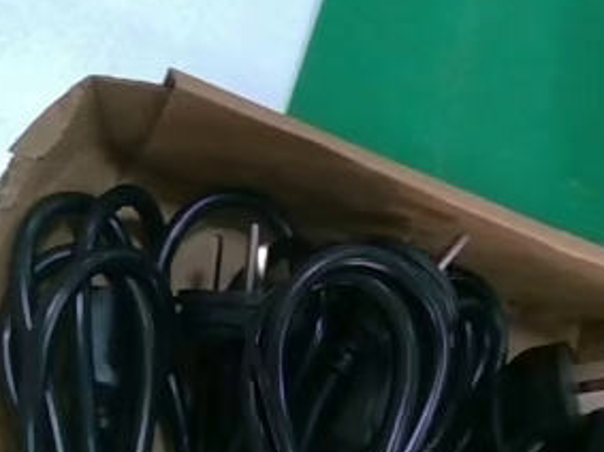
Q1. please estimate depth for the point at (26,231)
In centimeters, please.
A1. Around 22.7 centimeters.

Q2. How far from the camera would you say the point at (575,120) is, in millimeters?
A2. It's 347 millimeters away.

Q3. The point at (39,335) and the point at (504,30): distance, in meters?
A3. About 0.231 meters.

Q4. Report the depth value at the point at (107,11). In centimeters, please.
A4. Roughly 29.2 centimeters.

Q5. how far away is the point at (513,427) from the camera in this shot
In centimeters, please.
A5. 26.7 centimeters.

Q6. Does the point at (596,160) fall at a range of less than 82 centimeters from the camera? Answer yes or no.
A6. yes

